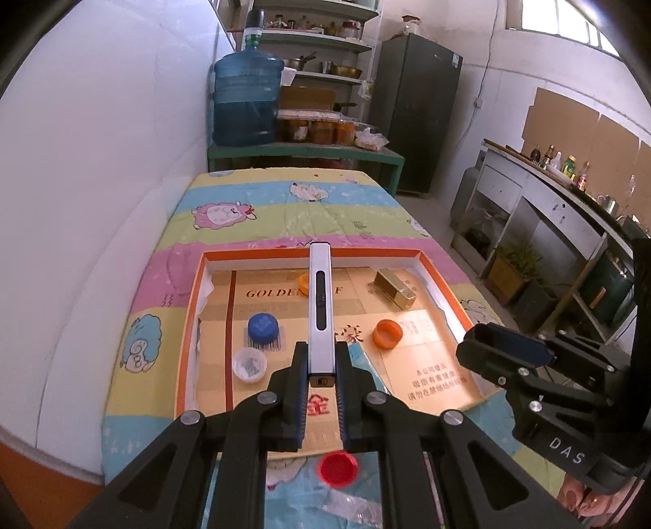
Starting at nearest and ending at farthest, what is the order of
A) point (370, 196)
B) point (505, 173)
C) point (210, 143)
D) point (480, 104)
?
point (370, 196)
point (210, 143)
point (505, 173)
point (480, 104)

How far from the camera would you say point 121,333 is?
214 millimetres

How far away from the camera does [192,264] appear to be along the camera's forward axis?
30.7 centimetres

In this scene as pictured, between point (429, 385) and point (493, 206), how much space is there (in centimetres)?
147.7

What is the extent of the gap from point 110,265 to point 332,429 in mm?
286

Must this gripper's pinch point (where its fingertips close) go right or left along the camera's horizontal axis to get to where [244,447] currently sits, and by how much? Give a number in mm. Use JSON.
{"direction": "left", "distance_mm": 19}

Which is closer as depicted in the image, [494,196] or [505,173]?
[505,173]

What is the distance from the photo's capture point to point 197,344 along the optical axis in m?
0.215

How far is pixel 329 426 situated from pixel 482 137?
7.489 feet

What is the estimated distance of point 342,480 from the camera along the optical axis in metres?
0.145

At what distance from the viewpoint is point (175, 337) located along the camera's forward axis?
223 mm

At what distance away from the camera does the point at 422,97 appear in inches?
56.90

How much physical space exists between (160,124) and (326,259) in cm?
43.6

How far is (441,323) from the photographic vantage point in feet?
0.926

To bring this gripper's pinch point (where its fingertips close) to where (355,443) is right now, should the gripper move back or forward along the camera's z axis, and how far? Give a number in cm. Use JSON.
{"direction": "back", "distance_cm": 7.1}

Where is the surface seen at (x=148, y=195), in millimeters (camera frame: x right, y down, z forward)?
(-274, -141, 306)

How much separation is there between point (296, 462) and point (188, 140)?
2.271ft

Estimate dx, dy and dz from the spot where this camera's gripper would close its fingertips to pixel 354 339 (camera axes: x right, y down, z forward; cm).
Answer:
(3.4, 2.1, 11.9)

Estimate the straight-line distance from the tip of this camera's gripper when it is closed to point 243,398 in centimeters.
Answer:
10.9

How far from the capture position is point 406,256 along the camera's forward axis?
34.3cm

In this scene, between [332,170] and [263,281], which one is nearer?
[263,281]

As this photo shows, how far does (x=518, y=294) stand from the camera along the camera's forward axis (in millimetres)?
1025

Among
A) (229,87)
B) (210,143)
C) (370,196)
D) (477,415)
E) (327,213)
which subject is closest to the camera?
(477,415)

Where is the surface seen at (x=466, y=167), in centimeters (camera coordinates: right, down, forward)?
(125.2, -101.6, 172.9)

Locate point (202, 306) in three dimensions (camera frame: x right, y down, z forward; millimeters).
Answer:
(-130, 24, 248)

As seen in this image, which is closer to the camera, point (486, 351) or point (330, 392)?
point (486, 351)

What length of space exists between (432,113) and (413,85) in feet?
1.017
